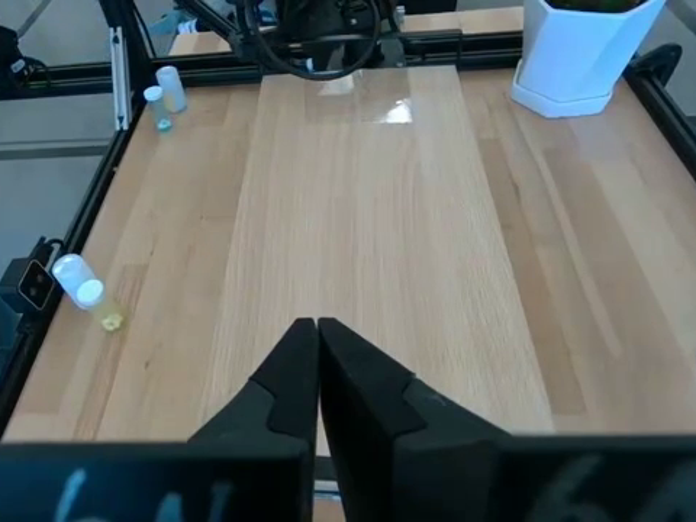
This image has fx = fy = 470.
Operator: How far must the arm move sideways so the gripper is aligned with the small pale bottle seen at (97, 303)? A rough figure will do. Tell me briefly.
Robot: Around 19cm left.
Operator: How far must the end effector move forward until its tips are level with the small pale bottle seen at (97, 303)? A rough figure will do. Tell me briefly.
Robot: Still 32cm.
